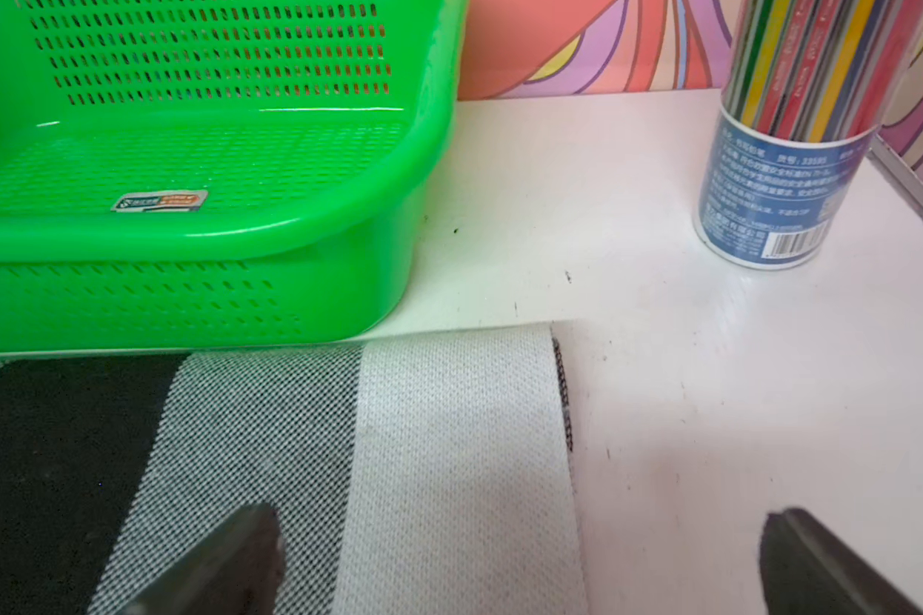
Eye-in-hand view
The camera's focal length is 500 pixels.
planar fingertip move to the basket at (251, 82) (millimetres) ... left by 210, up by 29
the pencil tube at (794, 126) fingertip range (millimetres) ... 187
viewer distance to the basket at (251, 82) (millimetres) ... 364
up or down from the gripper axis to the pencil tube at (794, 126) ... up
